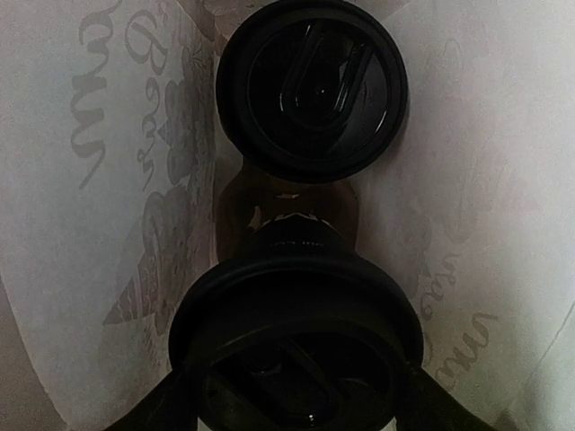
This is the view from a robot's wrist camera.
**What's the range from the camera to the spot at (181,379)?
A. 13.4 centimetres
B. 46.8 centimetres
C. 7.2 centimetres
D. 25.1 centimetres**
C

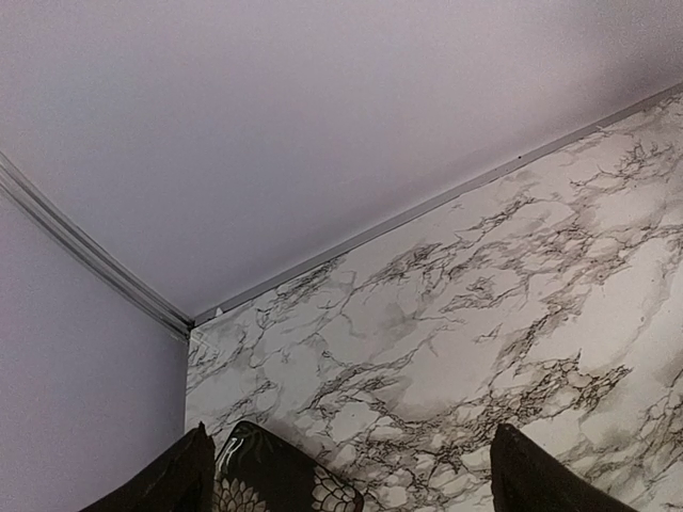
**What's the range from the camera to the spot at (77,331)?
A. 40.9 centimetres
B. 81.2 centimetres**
A

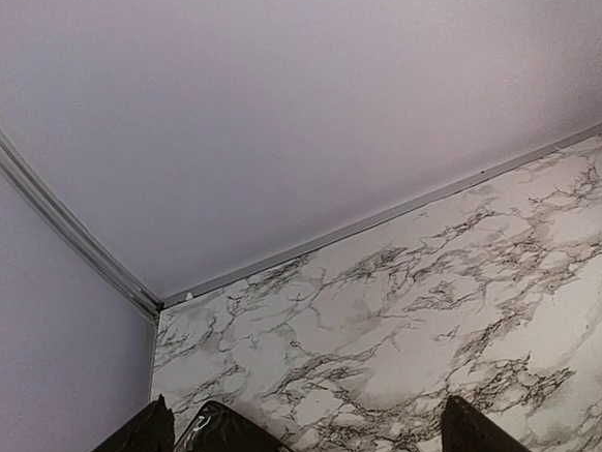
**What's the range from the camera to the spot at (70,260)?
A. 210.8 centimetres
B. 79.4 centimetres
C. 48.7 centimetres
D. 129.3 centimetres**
C

